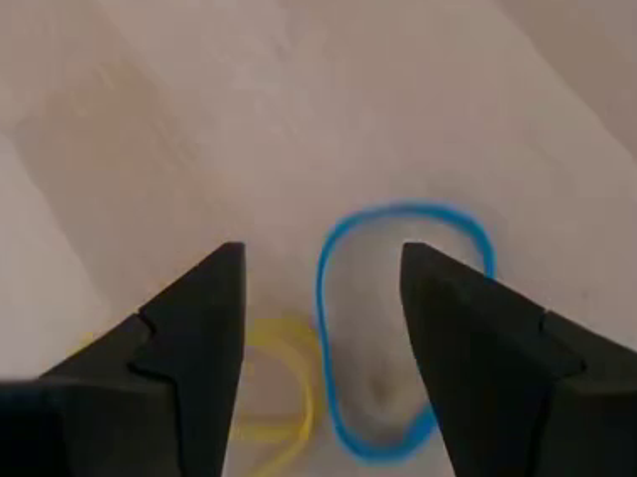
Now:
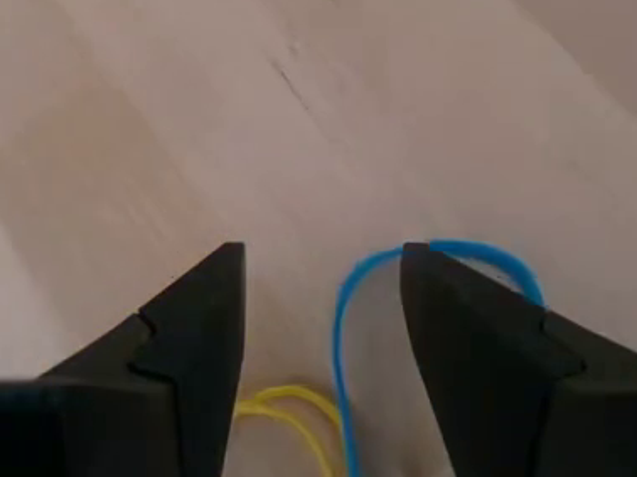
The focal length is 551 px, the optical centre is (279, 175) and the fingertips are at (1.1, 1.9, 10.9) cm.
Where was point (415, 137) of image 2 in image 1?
[394, 115]
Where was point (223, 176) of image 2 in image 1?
[227, 148]
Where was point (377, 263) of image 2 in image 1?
[359, 221]
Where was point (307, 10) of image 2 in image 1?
[304, 2]
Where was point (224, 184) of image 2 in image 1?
[229, 155]
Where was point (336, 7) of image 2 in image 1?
out of view
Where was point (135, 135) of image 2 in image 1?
[151, 110]
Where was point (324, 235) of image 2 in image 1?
[313, 196]
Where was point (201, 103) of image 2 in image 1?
[209, 84]
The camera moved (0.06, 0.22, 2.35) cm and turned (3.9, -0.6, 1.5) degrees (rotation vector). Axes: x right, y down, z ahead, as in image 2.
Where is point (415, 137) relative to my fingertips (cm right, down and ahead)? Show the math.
In image 1: (394, 115)
Lens distortion: small
With the camera's turn undone = (394, 115) rotated by (-3.9, 0.6, -1.5) degrees = (398, 150)
Disparity in x = 398 - 415 = -17 px
Pixels from centre = 398 - 279 = 119 px
Depth = (focal length × move right - pixels from centre × move ahead) / disparity = (551 × 0.06 - 119 × 2.35) / (-17) = (33.06 - 279.65) / (-17) = -246.59 / (-17) = 14.5 cm
Right of the camera = (x - centre x) × depth / focal length = (415 - 279) × 14.5 / 551 = 3.6 cm
Down from the camera = (y - centre y) × depth / focal length = (137 - 175) × 14.5 / 551 = -1.0 cm
Offset = (right, down, depth) - fingertips = (3.6, -1.0, 14.5) - (1.1, 1.9, 10.9) = (2.5, -2.9, 3.6) cm
Is that point where the fingertips would close? no
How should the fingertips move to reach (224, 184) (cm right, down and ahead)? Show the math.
In image 1: (229, 155)
Lens distortion: small, but the parallax is too slight for a reliable depth
Depth ≈ 14.1 cm
Right of the camera = (x - centre x) × depth / focal length = (224 - 279) × 14.1 / 551 = -1.4 cm
Down from the camera = (y - centre y) × depth / focal length = (184 - 175) × 14.1 / 551 = 0.2 cm
Offset = (right, down, depth) - fingertips = (-1.4, 0.2, 14.1) - (1.1, 1.9, 10.9) = (-2.5, -1.7, 3.2) cm
Is that point where the fingertips would close? no
